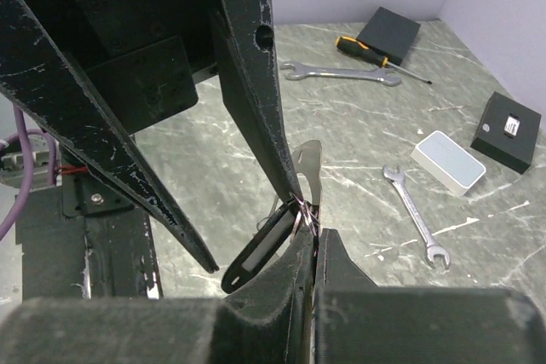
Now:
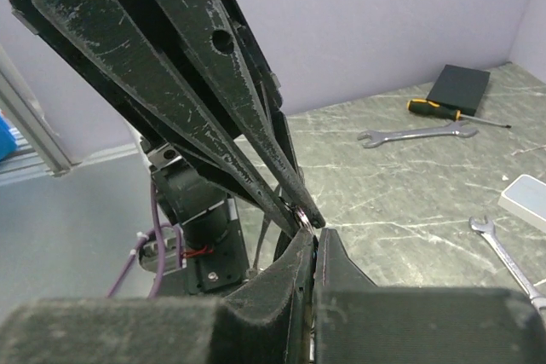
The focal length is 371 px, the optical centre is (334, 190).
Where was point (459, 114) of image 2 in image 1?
[386, 61]
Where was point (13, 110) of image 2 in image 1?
out of view
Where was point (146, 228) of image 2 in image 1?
[5, 132]
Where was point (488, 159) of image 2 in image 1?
[407, 111]
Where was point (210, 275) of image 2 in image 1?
[94, 197]
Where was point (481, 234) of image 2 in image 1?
[392, 182]
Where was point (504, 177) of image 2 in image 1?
[419, 131]
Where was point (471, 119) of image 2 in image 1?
[396, 69]
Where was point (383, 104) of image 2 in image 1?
[311, 35]
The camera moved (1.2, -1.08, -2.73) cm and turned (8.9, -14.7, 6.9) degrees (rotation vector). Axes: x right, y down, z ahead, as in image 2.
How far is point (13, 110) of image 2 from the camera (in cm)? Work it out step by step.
Same point in image 1: out of view, so can't triangulate
Estimated depth: about 59.8 cm
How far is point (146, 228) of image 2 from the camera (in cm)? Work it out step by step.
Same point in image 1: (5, 132)
Lens distortion: small
Corrected for the turn = (5, 132) rotated by (-8.9, 14.7, -6.9) degrees = (146, 223)
Shift in y = 223 - 228 = -5 px, too small to triangulate
Estimated depth: about 57.3 cm
